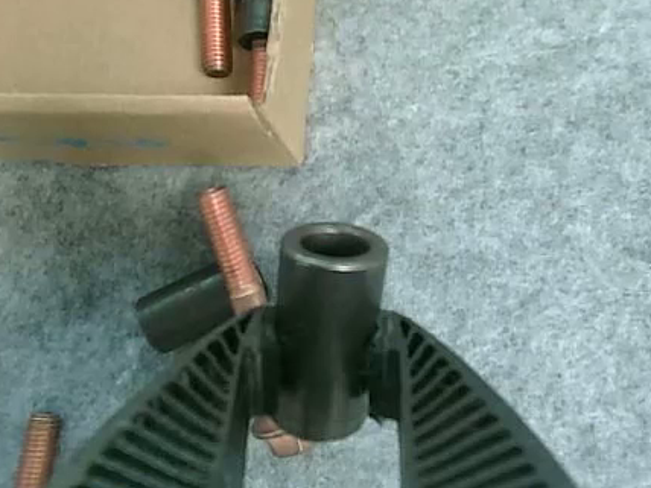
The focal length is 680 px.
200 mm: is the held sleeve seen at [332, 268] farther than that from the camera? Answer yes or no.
No

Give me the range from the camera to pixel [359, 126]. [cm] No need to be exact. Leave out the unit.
21

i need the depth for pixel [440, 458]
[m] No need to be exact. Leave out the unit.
0.09

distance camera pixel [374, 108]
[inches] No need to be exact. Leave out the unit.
8

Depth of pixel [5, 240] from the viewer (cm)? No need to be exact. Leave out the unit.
23

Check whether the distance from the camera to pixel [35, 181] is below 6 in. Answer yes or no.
No

